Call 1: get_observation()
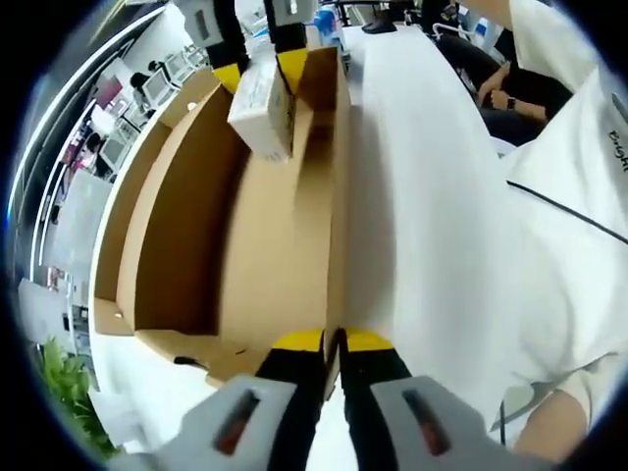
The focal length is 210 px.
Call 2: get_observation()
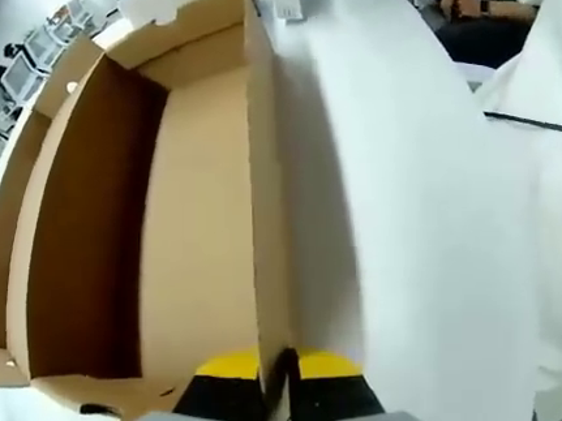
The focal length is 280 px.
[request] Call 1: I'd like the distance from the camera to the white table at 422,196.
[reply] Approximately 17.5 cm
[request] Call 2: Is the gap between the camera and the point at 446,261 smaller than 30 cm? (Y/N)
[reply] Y
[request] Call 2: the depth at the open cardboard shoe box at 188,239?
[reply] Approximately 19.5 cm
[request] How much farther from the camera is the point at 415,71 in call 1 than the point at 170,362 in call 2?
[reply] 7.4 cm
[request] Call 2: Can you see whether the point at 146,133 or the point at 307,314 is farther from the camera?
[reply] The point at 146,133
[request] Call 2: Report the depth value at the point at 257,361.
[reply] Approximately 8.7 cm
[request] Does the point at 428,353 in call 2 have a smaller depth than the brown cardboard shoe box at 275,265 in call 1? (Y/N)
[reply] Y
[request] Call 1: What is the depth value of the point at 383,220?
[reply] Approximately 17.7 cm
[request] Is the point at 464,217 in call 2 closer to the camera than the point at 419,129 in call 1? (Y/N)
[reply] Y
